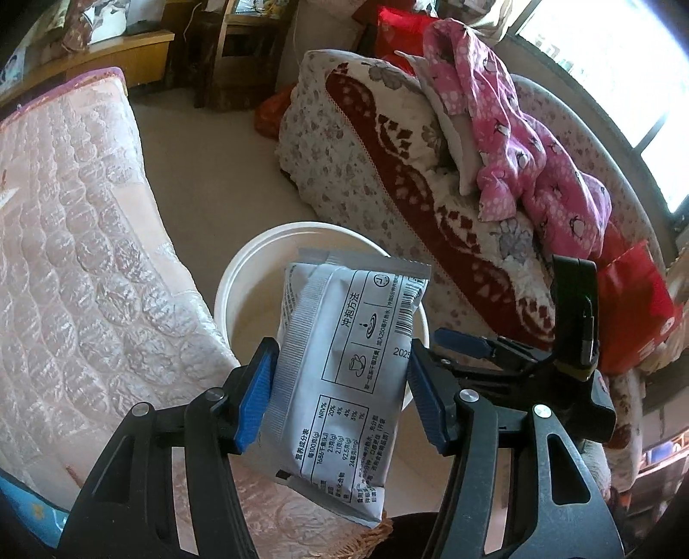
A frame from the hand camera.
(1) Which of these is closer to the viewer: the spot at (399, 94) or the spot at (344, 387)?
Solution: spot at (344, 387)
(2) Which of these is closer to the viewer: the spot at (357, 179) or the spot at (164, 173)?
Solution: spot at (357, 179)
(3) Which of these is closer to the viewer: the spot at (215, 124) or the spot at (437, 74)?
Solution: spot at (437, 74)
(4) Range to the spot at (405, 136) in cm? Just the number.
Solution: 51
